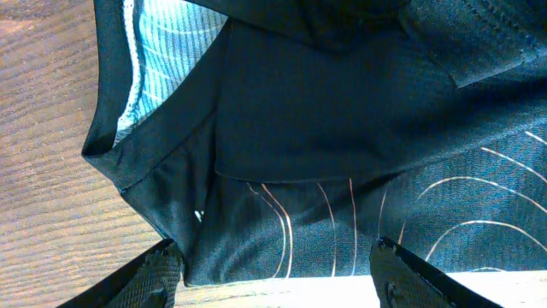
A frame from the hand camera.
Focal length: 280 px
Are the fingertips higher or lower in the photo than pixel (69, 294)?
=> The fingertips are higher in the photo.
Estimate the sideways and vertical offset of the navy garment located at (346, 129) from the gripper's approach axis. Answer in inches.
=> It's 1.0 in right and 1.4 in up in the gripper's frame.
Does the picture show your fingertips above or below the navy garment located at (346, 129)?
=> In the picture, the fingertips are below the navy garment located at (346, 129).
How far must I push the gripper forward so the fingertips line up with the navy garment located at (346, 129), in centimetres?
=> 2.2 cm or so.
